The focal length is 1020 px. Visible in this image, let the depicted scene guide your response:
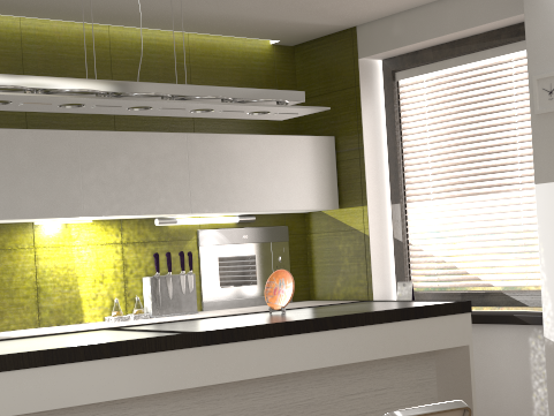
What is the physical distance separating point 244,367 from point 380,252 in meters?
2.37

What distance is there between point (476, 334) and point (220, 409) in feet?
6.21

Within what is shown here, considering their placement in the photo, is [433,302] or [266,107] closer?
[266,107]

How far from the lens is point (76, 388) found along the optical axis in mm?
3307

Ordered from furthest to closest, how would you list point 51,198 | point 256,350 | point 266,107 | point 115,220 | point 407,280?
point 407,280
point 115,220
point 51,198
point 266,107
point 256,350

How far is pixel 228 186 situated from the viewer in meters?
5.59

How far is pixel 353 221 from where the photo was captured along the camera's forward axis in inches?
237

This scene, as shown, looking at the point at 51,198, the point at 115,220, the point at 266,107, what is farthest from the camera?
the point at 115,220

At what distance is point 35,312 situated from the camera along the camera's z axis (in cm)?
518

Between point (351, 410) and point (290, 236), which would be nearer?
point (351, 410)

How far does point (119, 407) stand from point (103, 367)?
317mm

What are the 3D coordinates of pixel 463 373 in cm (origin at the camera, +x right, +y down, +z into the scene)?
(83, 74, 454)

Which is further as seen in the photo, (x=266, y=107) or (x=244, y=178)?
(x=244, y=178)

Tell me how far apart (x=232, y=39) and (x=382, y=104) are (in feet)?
3.18

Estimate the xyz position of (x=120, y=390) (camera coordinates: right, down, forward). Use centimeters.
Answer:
(-53, 62, 341)

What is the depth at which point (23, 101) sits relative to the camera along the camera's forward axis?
11.8 ft

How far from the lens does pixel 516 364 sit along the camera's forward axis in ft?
16.8

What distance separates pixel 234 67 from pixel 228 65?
0.04 m

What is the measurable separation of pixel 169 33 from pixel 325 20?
88cm

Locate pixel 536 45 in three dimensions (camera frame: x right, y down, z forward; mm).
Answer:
(1209, -756, 4874)

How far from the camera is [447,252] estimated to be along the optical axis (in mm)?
5729

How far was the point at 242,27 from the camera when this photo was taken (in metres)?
5.76

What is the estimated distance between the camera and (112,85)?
12.5ft
